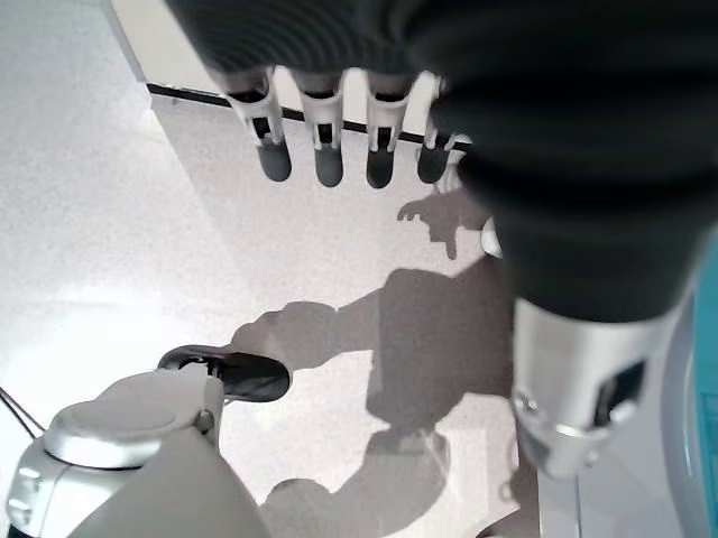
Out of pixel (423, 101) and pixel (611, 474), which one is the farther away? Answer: pixel (423, 101)
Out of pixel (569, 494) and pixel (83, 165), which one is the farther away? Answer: pixel (83, 165)
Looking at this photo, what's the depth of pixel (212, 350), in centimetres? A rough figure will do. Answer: 55
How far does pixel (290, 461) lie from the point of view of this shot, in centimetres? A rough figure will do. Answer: 55
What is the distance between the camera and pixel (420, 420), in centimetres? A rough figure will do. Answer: 61
